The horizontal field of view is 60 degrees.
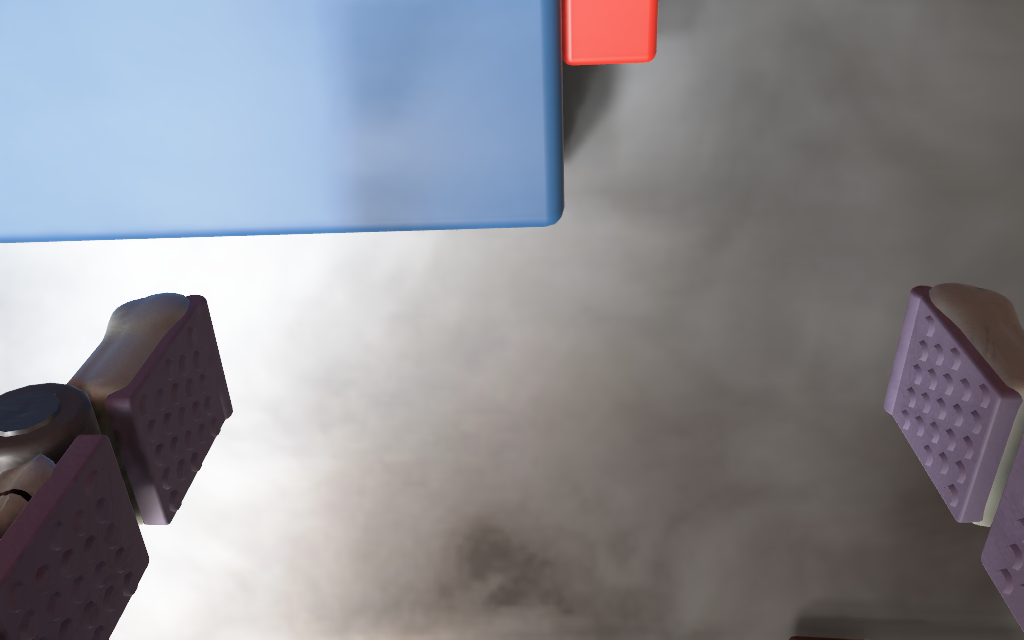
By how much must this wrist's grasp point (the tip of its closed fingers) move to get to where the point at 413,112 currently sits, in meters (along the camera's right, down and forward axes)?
(-0.026, -0.044, 0.029)

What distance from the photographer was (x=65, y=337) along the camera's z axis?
233mm

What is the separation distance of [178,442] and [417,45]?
3.29 inches

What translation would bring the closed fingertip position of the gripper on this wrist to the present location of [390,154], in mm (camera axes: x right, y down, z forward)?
(-31, -37, 34)

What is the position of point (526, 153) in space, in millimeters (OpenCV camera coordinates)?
(3, -33, 173)

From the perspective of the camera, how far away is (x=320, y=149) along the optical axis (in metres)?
0.17

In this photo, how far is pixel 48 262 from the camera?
222mm

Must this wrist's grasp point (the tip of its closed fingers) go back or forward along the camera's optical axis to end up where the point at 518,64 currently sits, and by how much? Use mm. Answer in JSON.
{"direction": "forward", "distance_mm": 24}

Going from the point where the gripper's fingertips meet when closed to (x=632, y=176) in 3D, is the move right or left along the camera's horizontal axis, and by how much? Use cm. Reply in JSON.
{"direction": "right", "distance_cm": 2.2}

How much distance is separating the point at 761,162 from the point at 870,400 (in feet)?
0.26

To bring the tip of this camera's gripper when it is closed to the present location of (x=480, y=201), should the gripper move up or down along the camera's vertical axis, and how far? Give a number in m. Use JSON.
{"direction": "up", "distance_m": 0.028}

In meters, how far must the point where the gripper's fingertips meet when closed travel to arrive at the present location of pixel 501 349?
0.09

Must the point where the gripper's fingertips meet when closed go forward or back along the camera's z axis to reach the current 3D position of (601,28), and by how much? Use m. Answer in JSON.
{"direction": "forward", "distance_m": 0.023}

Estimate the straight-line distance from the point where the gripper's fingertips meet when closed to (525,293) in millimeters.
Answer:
84

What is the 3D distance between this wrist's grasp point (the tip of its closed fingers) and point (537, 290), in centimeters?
8.3

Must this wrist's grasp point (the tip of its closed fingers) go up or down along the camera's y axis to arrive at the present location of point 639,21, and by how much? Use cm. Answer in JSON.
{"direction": "up", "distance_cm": 5.9}

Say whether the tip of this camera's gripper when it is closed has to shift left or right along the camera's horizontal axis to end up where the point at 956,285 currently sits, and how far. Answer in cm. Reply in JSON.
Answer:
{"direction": "right", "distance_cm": 5.8}

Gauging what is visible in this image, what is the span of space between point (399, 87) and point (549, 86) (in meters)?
0.03

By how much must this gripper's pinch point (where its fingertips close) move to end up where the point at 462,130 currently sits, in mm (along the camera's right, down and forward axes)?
(-16, -41, 31)

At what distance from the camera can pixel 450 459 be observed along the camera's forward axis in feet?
0.82
